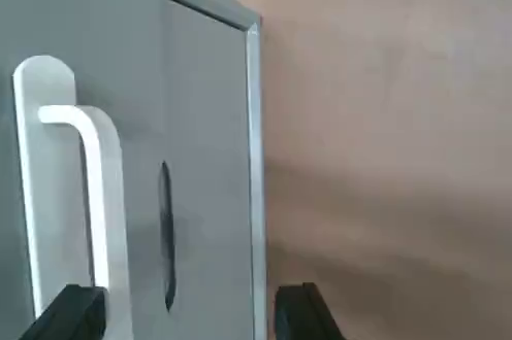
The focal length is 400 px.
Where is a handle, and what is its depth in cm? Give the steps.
Position in the image: (167, 232)
Edges: (163, 162), (171, 306)
Size in pixels = sqrt((171 - 163)**2 + (306 - 162)**2) = 144 px
True size ~ 9.8 cm
Distance from the camera = focal length * true size / size in pixels = 400 * 9.8 / 144 = 27.2 cm
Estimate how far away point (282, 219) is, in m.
0.40
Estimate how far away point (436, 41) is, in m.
0.32
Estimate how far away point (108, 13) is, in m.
0.20
